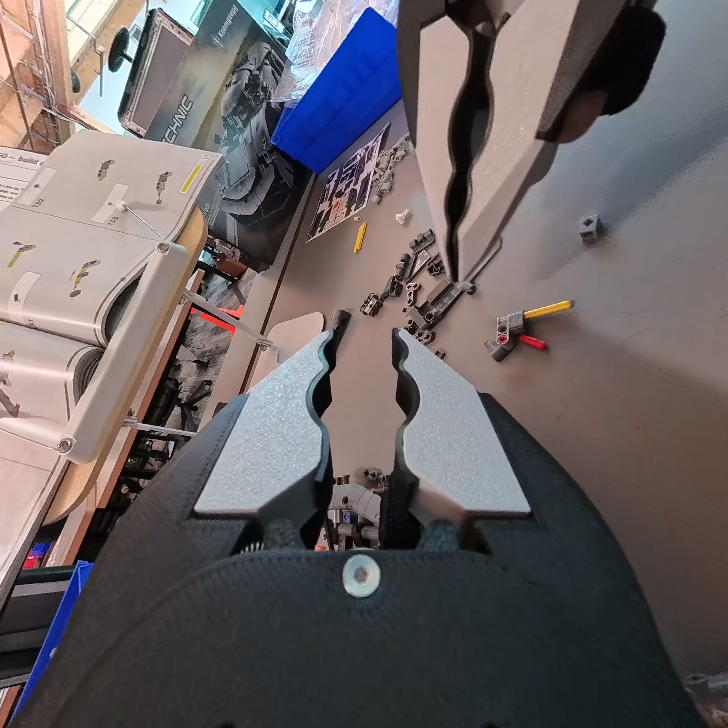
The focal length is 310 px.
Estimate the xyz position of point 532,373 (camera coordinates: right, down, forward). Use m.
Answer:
(0.097, 0.005, 0.176)

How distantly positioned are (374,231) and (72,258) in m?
0.31

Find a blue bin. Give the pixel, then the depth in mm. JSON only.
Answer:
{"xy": [346, 98], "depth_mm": 463}

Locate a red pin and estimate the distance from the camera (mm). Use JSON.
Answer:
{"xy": [532, 342], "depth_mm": 177}

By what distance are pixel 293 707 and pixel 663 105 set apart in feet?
0.97

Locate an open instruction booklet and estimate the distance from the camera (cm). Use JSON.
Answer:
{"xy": [98, 220], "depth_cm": 31.7}

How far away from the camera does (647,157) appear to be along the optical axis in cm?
17.1

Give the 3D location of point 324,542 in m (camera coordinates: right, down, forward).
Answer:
(-0.032, 0.145, 0.247)

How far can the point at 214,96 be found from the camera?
53.3 centimetres

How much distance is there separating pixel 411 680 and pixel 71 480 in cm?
34.3

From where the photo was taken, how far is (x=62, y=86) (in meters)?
4.74

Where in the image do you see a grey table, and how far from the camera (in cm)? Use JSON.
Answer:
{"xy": [590, 433], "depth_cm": 14.6}

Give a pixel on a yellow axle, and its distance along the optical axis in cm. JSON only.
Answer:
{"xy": [549, 309], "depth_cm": 17.2}

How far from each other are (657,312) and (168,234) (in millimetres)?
393

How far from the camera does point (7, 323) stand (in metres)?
0.28

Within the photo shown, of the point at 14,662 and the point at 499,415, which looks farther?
the point at 14,662

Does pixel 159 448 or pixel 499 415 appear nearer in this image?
pixel 499 415

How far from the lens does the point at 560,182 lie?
0.21 m

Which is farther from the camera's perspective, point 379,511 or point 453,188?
point 379,511

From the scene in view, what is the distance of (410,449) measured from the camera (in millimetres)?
76

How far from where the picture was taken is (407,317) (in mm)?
265

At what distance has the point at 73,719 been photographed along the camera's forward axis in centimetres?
3.7
